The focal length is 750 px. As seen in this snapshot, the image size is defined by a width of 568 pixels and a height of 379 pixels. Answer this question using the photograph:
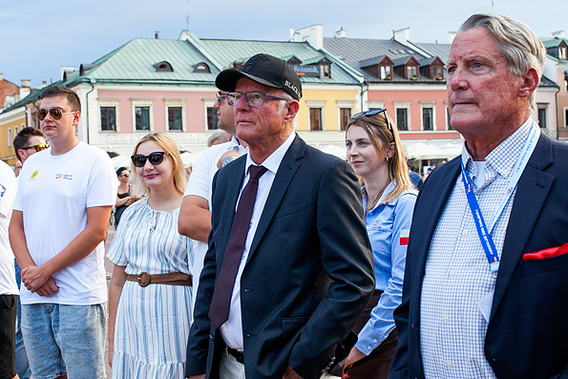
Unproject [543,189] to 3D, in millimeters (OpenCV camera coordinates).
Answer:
(725, 0, 2101)

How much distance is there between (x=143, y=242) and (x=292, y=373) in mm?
1450

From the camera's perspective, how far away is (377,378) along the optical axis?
11.3ft

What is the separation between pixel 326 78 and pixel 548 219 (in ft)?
157

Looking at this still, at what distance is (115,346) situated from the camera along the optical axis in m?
3.92

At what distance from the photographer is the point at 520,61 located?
7.44ft

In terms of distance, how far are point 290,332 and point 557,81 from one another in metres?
59.7

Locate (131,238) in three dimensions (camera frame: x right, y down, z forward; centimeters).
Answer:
(-81, 26, 395)

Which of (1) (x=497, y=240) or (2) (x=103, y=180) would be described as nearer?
(1) (x=497, y=240)

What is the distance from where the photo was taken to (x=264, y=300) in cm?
275

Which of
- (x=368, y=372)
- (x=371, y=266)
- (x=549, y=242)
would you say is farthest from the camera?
(x=368, y=372)

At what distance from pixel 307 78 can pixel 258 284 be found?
155 ft

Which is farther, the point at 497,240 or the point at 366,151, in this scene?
the point at 366,151

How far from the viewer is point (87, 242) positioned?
4.16m

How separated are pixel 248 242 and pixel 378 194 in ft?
3.50

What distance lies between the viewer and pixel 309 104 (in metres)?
48.4

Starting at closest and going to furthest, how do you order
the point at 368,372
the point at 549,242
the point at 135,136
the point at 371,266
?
the point at 549,242, the point at 371,266, the point at 368,372, the point at 135,136

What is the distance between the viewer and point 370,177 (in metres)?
3.76

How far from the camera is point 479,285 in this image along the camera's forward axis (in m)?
2.17

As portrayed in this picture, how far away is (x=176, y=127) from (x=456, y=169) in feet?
144

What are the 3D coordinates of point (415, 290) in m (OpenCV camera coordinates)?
(0.41, 0.32, 2.35)

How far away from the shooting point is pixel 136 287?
3.87 metres

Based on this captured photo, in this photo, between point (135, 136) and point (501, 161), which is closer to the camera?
point (501, 161)
